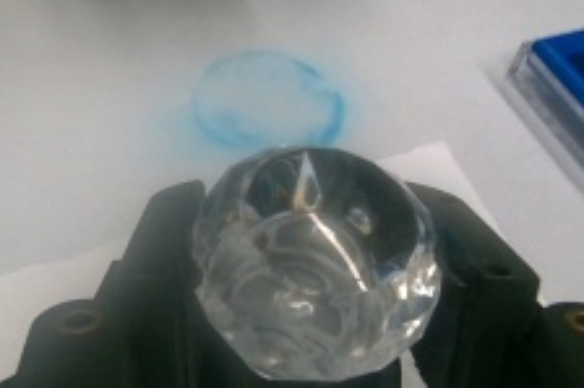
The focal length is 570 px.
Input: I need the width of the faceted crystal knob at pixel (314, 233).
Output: about 35 mm
